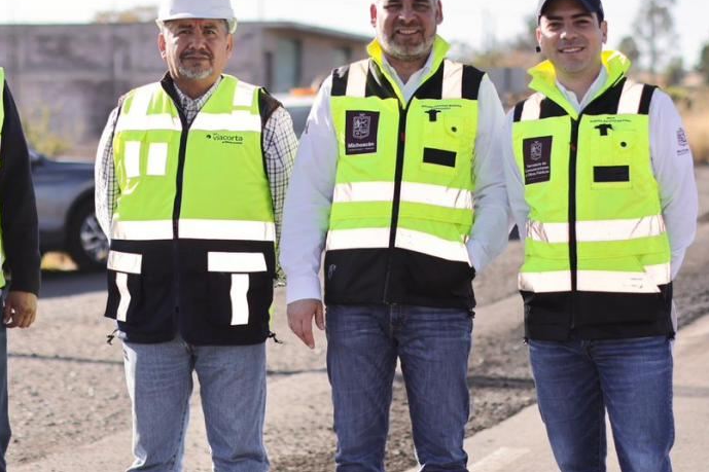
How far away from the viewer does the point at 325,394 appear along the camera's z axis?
9.27 metres

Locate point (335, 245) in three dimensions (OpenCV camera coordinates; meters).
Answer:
(-0.06, 0.03, 4.87)

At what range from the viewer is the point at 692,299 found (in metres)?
13.1

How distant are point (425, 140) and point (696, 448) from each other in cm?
330

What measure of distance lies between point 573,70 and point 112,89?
1854 inches

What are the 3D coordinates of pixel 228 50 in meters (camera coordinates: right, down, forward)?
(-0.42, -0.62, 5.11)

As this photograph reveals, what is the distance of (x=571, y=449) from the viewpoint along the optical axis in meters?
4.74

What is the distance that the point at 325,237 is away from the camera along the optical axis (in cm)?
494

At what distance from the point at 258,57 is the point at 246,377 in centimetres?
4200

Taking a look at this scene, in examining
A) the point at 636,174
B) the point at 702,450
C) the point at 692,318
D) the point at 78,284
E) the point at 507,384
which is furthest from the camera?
the point at 78,284

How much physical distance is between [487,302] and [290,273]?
8.60 metres

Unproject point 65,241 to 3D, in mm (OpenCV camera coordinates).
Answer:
(-2897, 52, 15524)

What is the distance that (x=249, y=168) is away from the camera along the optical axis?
5.03 m

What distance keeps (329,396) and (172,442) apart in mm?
4220

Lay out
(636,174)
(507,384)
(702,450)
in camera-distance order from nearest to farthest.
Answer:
(636,174) < (702,450) < (507,384)

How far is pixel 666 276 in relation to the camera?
15.1 feet

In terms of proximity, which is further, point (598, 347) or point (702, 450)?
point (702, 450)

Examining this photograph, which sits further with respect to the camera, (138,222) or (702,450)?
(702,450)

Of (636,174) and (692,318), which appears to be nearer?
(636,174)

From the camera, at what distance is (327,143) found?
192 inches

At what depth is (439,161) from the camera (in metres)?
4.78

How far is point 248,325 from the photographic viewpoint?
16.4 ft

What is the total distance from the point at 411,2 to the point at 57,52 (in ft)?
159
